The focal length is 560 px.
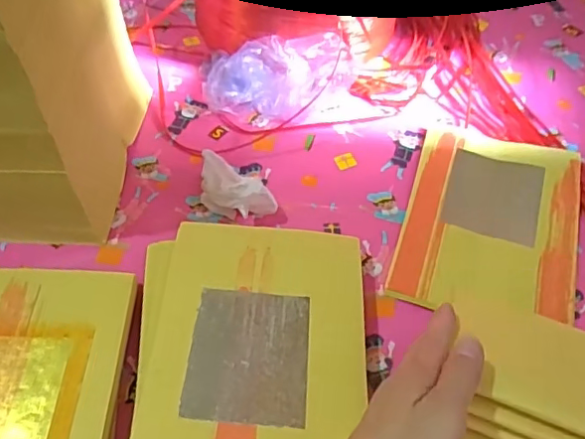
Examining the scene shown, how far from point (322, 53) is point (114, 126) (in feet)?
0.80

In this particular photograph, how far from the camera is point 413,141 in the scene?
0.62 meters

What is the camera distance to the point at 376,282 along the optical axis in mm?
502

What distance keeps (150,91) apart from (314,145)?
0.21 meters

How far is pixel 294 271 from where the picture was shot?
1.526 ft

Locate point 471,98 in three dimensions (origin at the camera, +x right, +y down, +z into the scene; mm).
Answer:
(210, -142, 662)

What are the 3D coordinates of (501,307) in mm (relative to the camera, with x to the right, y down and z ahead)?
(179, 75, 483)

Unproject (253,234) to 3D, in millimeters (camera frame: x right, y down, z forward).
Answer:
(-34, 13, 483)

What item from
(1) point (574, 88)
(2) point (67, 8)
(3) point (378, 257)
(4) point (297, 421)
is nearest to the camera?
(4) point (297, 421)

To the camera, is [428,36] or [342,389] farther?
[428,36]

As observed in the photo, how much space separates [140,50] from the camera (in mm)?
670

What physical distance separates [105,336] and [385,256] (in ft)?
0.84

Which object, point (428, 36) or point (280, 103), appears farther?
point (428, 36)

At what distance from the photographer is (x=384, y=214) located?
0.56 m

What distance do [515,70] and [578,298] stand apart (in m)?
0.33

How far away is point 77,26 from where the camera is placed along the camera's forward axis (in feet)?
1.54

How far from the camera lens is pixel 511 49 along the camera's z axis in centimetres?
74.0

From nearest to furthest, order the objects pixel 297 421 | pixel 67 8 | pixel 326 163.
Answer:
1. pixel 297 421
2. pixel 67 8
3. pixel 326 163

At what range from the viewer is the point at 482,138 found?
616 mm

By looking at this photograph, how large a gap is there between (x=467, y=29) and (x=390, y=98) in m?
0.18

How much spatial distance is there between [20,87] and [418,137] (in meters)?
0.41

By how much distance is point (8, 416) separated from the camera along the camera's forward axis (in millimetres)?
381

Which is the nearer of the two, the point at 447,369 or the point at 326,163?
the point at 447,369
